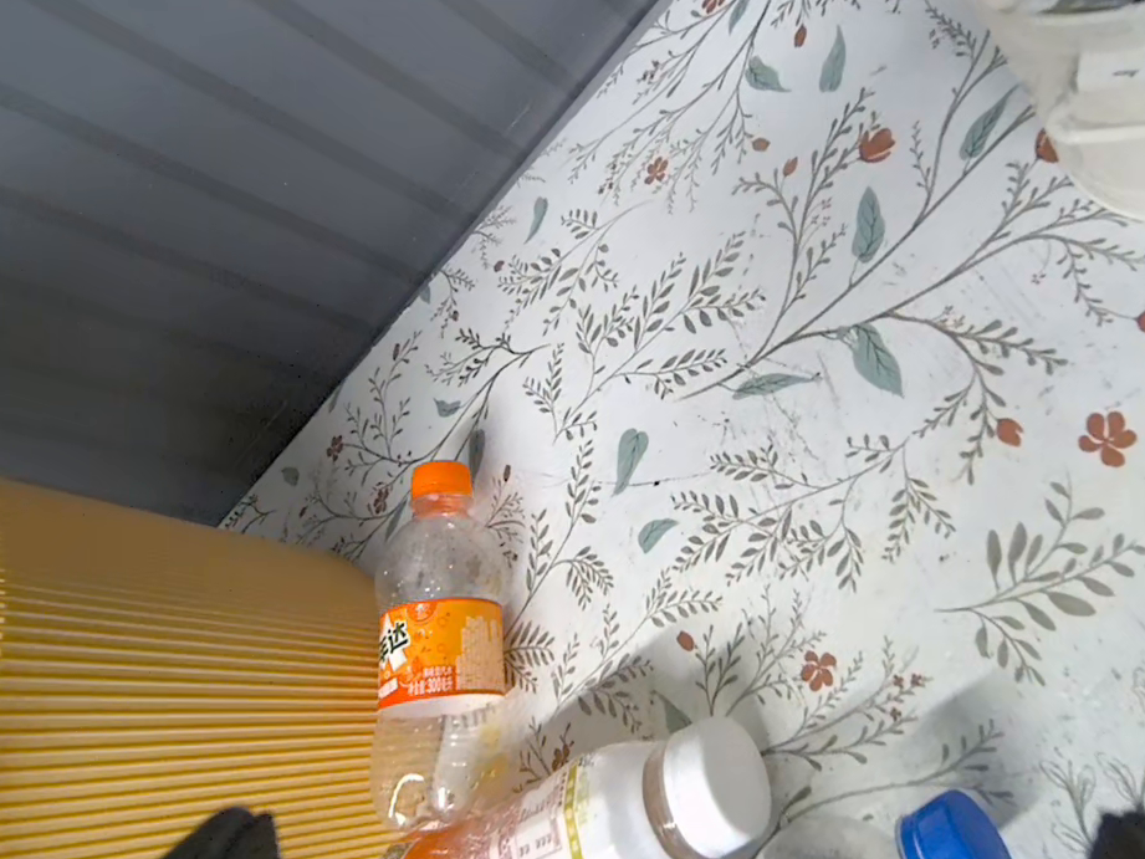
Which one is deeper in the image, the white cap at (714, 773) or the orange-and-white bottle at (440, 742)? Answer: orange-and-white bottle
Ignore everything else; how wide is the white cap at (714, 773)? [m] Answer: 0.037
